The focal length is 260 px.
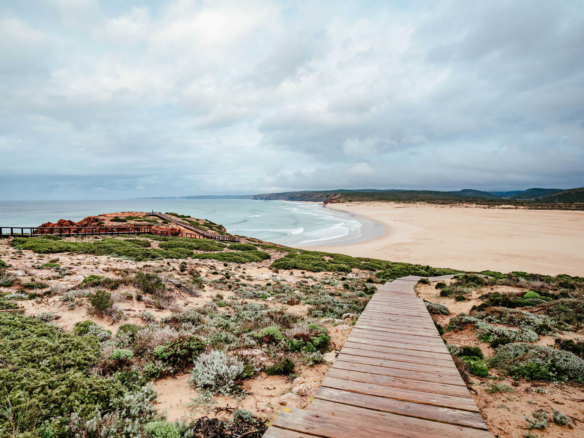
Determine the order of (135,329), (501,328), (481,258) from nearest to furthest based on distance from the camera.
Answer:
(135,329), (501,328), (481,258)

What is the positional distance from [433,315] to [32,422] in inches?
386

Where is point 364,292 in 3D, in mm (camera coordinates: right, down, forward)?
(3093, 3226, 11568)

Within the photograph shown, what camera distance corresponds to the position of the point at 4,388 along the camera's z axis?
3144 mm

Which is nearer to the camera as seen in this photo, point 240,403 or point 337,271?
point 240,403

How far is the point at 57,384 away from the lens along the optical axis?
3.51m

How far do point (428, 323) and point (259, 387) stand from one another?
4.33 meters

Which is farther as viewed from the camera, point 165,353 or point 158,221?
point 158,221

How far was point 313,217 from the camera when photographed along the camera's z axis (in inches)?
3134

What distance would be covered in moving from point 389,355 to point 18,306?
8323 millimetres

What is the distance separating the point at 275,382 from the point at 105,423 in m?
2.50

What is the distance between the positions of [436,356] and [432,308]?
4.92m

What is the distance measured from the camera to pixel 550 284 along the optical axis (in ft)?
40.6

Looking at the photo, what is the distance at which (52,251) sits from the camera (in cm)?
1448

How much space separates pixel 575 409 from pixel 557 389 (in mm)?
555

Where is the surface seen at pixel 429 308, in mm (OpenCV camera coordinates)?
(4685, 3093, 9245)

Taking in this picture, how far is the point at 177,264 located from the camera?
14.8m

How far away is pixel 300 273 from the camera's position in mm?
16736

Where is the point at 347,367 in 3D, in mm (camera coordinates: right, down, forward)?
(892, 2438, 4347)

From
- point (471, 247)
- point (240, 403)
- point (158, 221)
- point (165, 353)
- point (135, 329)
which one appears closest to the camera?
point (240, 403)

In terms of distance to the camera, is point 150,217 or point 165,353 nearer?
point 165,353

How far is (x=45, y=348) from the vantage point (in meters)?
4.17

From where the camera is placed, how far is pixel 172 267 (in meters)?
13.4
